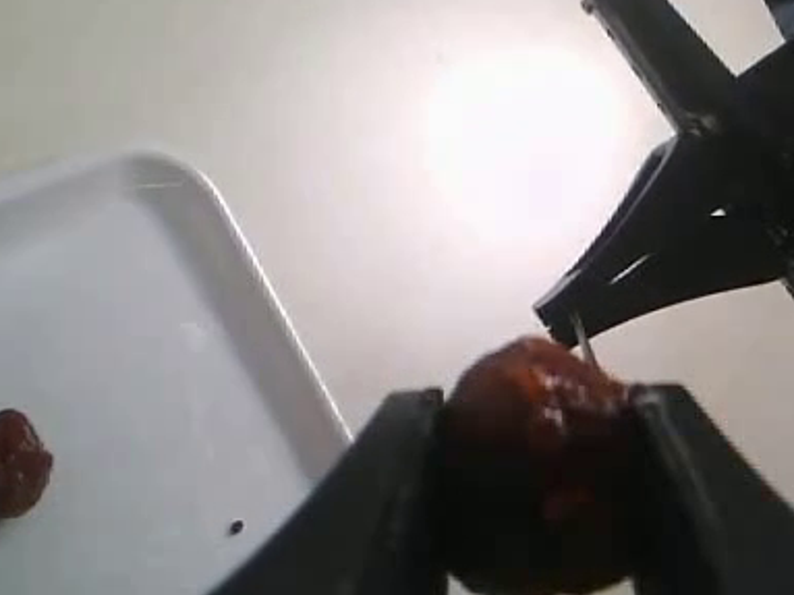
the date depth = 106mm.
